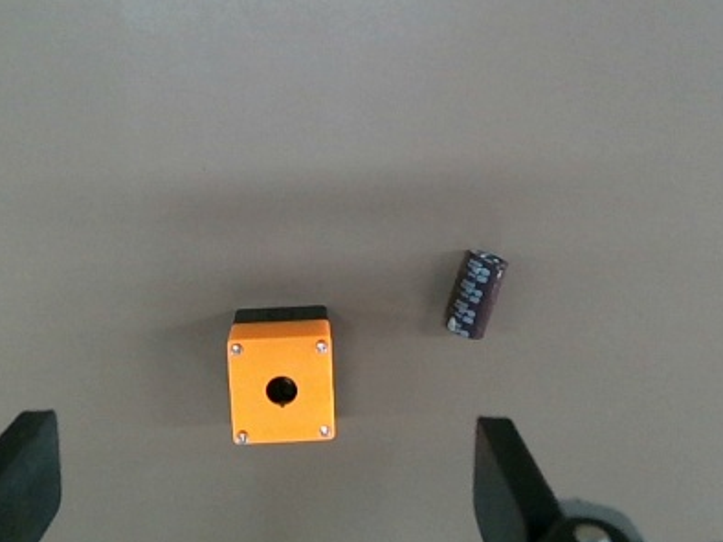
**Question:** What's the grasp width for the orange box in millimetres? No need to be exact.
**Answer:** 73 mm

**Question:** I want to know how far the orange box is from the camera. Answer in millimetres. No need to be exact.
**Answer:** 491 mm

